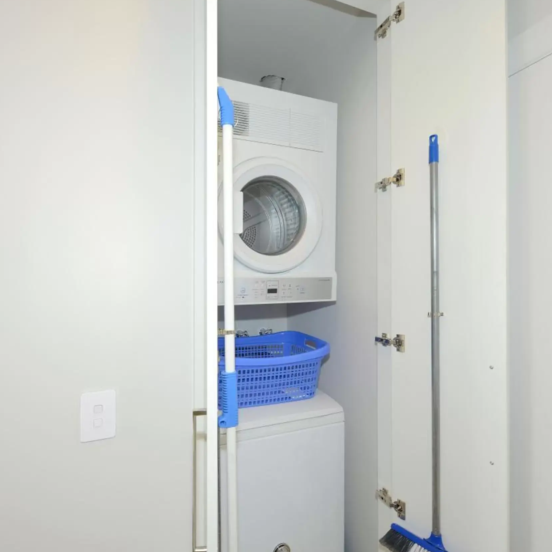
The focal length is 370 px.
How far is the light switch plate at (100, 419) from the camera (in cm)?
100.4
